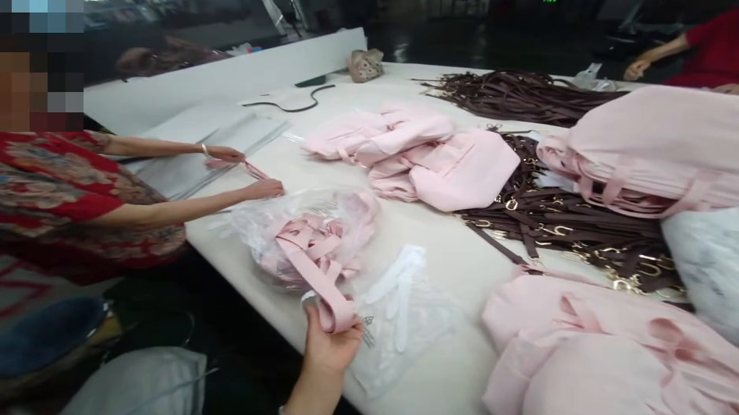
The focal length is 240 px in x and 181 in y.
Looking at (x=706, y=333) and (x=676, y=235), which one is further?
(x=676, y=235)

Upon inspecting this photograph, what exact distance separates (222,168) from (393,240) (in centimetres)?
77.4

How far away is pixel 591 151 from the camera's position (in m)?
0.455

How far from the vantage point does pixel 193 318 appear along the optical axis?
57.01 inches

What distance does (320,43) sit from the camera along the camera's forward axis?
1.415 m

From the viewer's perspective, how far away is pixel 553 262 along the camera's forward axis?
51.1 cm

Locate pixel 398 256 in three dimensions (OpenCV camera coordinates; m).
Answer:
(0.073, 0.154, 0.587)

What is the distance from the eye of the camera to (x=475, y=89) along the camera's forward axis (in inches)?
40.73

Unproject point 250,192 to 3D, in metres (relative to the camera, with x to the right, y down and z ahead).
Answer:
(-0.338, -0.062, 0.737)

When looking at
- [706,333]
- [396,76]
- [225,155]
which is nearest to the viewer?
[706,333]

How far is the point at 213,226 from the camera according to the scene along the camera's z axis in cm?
80.9

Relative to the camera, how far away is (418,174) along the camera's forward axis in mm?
657

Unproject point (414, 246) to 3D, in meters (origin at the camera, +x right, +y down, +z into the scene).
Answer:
(0.114, 0.125, 0.598)

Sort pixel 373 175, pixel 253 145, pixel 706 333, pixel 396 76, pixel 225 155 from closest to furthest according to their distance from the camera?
pixel 706 333 → pixel 373 175 → pixel 225 155 → pixel 253 145 → pixel 396 76

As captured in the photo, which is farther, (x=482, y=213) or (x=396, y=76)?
(x=396, y=76)

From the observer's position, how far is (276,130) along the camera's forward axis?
1129 millimetres

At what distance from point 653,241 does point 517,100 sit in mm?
813

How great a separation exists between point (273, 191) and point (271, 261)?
34.6cm

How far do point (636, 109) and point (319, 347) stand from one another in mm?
796

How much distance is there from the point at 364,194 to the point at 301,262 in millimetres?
271

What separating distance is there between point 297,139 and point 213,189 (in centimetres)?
40.7

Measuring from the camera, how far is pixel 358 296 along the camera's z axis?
55.1 centimetres

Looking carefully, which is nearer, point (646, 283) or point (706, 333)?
point (706, 333)
